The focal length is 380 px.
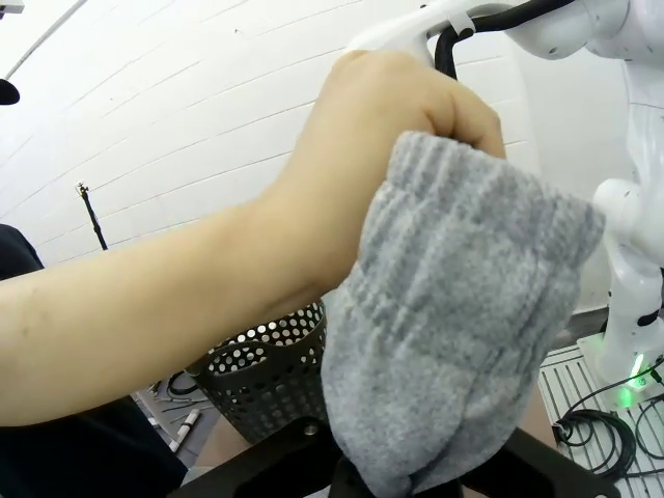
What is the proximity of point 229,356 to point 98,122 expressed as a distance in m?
1.770

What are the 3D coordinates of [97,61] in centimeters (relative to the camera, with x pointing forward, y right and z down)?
(155.6, -126.0, -103.7)

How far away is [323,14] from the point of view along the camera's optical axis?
1.410 metres

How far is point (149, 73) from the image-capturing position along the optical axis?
5.148 ft

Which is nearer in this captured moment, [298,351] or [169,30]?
[298,351]

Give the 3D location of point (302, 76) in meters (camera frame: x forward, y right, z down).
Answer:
(1.541, -0.126, -0.791)

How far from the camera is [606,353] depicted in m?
0.601

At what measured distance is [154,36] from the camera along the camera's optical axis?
148.7 cm

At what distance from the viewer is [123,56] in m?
1.536

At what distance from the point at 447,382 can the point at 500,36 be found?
67.16 inches

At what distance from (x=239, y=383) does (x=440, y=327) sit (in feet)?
1.485

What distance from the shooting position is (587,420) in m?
0.533

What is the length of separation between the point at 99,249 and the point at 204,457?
1.946 metres

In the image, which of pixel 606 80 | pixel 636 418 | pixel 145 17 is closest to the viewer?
pixel 636 418

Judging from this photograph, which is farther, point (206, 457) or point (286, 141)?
point (286, 141)

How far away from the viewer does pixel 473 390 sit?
0.066m

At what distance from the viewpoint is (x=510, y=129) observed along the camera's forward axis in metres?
1.464

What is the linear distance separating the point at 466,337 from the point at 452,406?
0.55 inches

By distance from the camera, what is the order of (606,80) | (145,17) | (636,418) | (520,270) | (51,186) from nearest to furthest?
(520,270)
(636,418)
(606,80)
(145,17)
(51,186)

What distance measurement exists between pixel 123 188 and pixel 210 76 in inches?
31.17

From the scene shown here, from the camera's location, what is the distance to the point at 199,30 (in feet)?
4.808

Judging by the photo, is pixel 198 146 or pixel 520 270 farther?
pixel 198 146

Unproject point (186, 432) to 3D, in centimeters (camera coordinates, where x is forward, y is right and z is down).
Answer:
(176.4, -77.7, 95.7)
